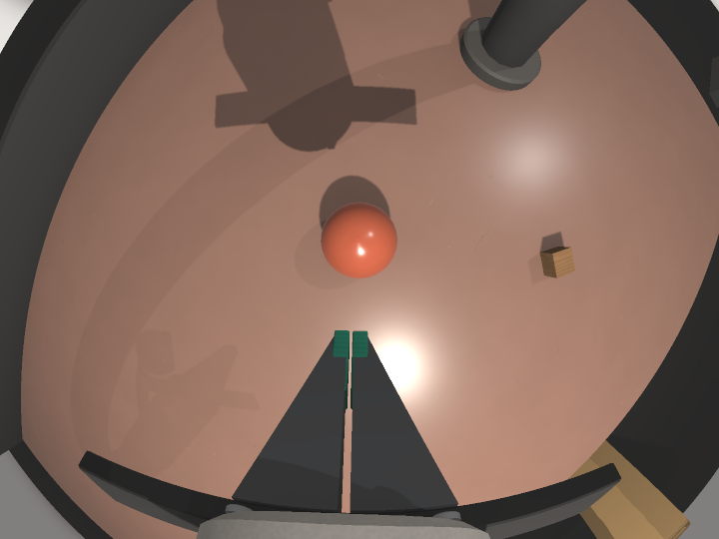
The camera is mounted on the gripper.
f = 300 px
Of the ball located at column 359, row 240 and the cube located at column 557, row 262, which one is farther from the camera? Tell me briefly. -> The more distant is the cube.
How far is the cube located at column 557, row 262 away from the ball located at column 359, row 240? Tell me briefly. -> Roughly 7.5 inches in a straight line.
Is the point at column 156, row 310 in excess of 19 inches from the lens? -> no
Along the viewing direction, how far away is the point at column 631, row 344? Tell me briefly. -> Close to 10.8 inches.
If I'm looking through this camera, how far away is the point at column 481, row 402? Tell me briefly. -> I'd say 11.3 inches.
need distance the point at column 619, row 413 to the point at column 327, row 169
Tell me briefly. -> I'd say 19.6 inches.
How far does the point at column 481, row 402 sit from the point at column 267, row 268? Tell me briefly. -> Looks like 10.3 inches.
